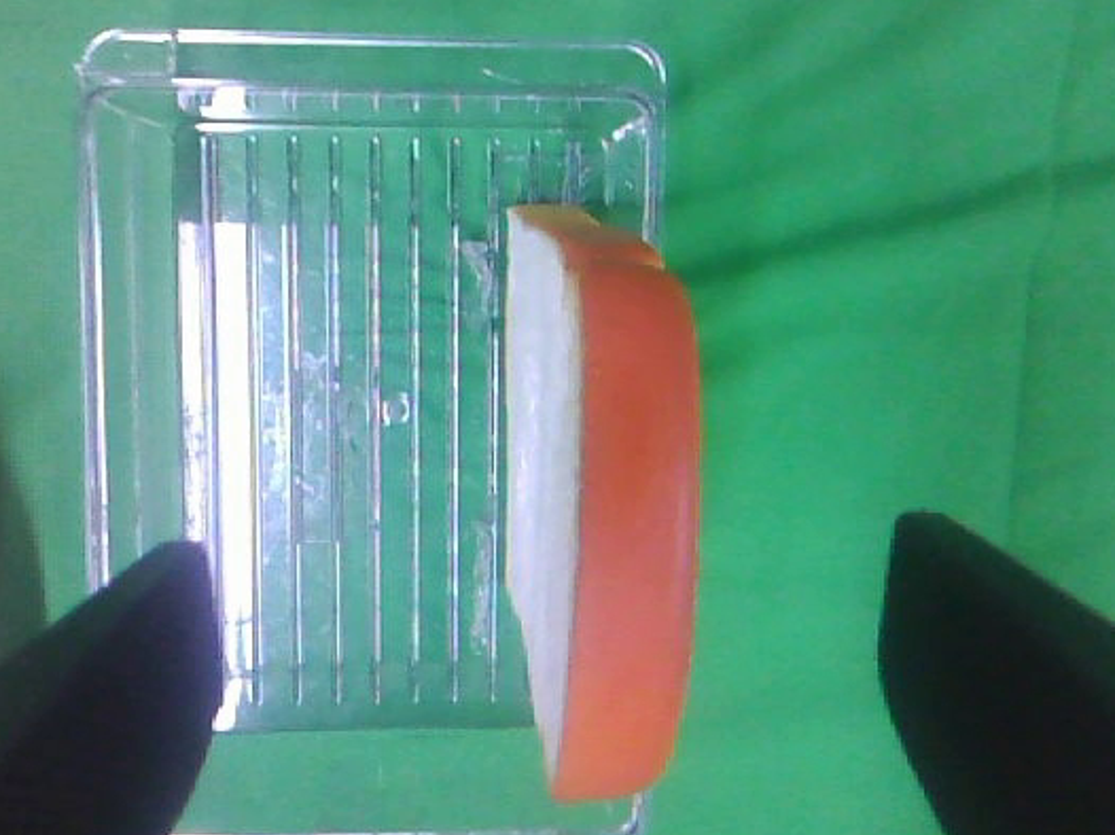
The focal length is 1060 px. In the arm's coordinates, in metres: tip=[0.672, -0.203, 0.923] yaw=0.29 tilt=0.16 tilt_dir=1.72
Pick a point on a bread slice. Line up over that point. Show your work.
Bread slice: at (603, 354)
Spot straight below the gripper: (508, 328)
Offset right in the image ~ 0.013 m
Offset up in the image ~ 0.018 m (measured in the arm's xy plane; from this camera angle, the point appears below the landing spot)
Image right, in the arm's axes = (cos(yaw), sin(yaw)) = (cos(0.29), sin(0.29)) = (0.958, 0.286)
Image up, in the arm's axes = (-sin(yaw), cos(yaw)) = (-0.286, 0.958)
Move = offset right * image right + offset up * image up = 0.013 * (0.958, 0.286) + 0.018 * (-0.286, 0.958) = (0.007, 0.021) m
Target = tip + move = (0.672, -0.203) + (0.007, 0.021) = (0.679, -0.182) m
Distance to move = sqrt(0.007**2 + 0.021**2) = 0.022 m
Already lined up (within 0.02 m)? 0.022 >= 0.02, so no
